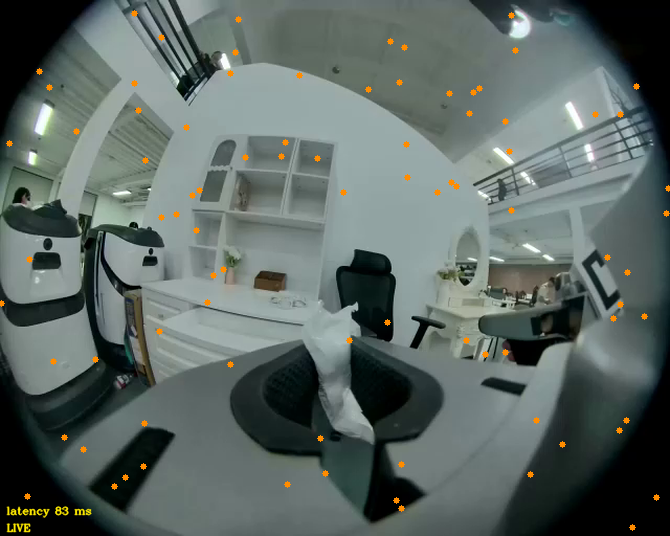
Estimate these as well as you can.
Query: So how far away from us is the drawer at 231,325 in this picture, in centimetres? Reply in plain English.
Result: Roughly 59.0cm.
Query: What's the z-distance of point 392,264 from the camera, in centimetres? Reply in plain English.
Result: I'd say 128.6cm.
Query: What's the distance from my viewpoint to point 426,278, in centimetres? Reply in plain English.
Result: Its depth is about 133.4cm.
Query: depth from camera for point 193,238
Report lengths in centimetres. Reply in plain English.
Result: I'd say 89.1cm.
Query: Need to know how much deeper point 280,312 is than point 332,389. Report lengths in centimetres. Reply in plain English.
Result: That's about 56.6cm.
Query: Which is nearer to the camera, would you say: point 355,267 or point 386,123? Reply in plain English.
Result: Going with point 355,267.
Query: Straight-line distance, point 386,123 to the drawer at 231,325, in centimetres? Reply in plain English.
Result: I get 214.0cm.
